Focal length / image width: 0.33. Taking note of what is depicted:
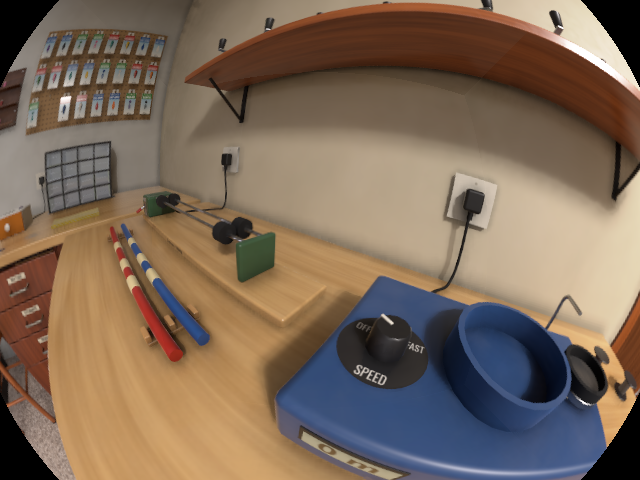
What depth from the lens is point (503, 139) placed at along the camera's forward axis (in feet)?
0.838

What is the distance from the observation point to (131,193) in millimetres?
832

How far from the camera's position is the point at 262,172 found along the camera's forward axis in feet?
1.877

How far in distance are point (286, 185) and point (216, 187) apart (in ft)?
1.144

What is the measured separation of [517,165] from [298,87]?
51.9 centimetres

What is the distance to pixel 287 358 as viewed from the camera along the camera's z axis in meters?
0.192

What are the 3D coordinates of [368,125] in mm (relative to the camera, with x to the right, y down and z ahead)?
(100, -236, 389)

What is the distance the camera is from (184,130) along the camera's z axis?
783 millimetres

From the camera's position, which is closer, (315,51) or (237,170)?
(315,51)

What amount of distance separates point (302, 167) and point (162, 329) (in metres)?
0.446

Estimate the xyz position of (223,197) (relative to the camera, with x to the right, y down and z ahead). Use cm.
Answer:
(-34.5, -15.2, 70.1)

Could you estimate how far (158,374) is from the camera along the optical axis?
5.22 inches

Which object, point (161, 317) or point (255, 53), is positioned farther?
point (255, 53)

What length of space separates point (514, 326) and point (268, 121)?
25.57 inches

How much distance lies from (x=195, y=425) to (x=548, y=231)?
22.66 inches

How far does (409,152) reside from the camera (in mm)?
363

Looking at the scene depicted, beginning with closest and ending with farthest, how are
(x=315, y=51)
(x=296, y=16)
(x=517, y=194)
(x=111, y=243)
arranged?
(x=517, y=194) < (x=315, y=51) < (x=111, y=243) < (x=296, y=16)

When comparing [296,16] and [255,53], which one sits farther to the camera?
[296,16]

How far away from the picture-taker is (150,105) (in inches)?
31.03

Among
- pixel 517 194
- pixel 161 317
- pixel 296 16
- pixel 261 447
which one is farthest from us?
pixel 296 16

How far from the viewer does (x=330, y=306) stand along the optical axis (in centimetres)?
28.3

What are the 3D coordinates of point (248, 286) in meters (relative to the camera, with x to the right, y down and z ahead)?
(-0.097, 0.063, 0.274)

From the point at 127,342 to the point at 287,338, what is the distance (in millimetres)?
191
